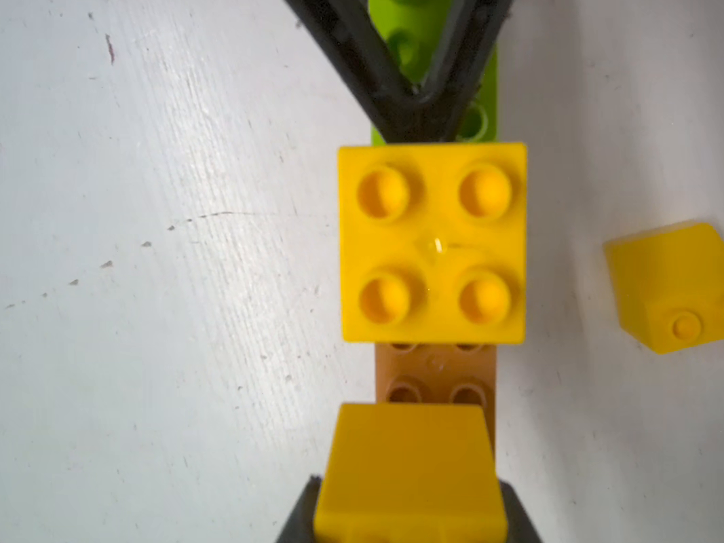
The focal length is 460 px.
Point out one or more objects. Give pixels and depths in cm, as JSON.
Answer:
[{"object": "sloped yellow brick", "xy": [410, 456], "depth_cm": 8.6}]

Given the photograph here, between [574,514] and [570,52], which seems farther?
[574,514]

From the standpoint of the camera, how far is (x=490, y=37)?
79 mm

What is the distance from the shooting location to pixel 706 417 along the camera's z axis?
0.165 metres

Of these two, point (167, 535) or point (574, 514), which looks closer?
point (574, 514)

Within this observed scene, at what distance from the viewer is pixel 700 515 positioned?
0.560ft

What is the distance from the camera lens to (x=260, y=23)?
0.563 feet

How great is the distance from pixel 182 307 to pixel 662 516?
20.5cm

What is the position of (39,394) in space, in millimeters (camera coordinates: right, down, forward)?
(-134, 47, 208)

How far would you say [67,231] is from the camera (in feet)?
0.643

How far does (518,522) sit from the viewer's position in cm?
8.0

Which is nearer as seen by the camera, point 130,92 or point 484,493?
point 484,493

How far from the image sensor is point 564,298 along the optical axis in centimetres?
16.8

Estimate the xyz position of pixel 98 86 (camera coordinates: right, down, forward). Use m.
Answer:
(-0.101, -0.068, 0.185)

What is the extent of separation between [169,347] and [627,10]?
0.212m

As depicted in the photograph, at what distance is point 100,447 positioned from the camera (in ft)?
0.679

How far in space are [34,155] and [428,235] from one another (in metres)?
0.185
